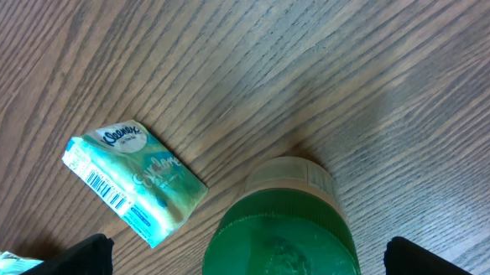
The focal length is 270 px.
The picture puts the green-lidded jar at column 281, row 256 at a depth of 4 inches.
